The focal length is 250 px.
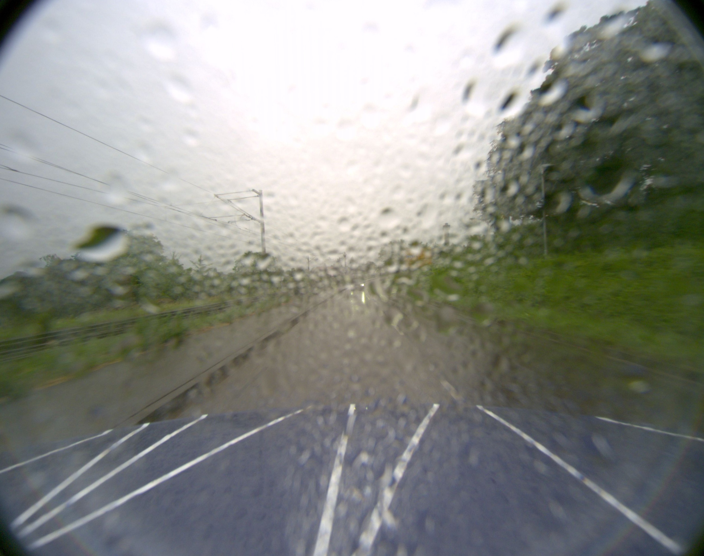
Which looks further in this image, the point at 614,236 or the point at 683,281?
the point at 614,236

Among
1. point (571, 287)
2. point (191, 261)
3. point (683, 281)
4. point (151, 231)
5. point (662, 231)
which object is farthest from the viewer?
point (151, 231)

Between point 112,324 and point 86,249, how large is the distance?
187 feet

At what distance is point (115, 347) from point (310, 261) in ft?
162

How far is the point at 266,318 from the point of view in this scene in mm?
9790

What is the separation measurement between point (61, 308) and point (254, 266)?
110 feet

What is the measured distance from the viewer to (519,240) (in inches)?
808

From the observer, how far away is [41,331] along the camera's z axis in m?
11.1

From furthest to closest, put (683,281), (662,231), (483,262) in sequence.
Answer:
(483,262) > (662,231) > (683,281)

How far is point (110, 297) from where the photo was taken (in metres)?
35.4

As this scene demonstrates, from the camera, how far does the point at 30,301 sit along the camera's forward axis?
98.5 ft

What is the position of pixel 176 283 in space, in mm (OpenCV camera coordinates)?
(-23396, 361, 32719)

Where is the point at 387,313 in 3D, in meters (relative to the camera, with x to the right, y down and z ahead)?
(1.57, 1.49, 11.41)

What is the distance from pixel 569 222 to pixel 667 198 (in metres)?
6.99

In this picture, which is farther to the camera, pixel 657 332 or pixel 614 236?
pixel 614 236

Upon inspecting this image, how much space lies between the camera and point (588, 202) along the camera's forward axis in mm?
16037

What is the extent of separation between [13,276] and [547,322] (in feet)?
178

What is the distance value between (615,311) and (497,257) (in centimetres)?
1710

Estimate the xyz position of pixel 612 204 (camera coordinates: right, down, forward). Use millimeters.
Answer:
(15819, -4634, 15081)

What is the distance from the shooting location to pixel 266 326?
7.90 meters

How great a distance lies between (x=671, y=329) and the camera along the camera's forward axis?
14.3 feet

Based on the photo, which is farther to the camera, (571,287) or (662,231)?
(662,231)

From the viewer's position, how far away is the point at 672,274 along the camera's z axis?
561cm
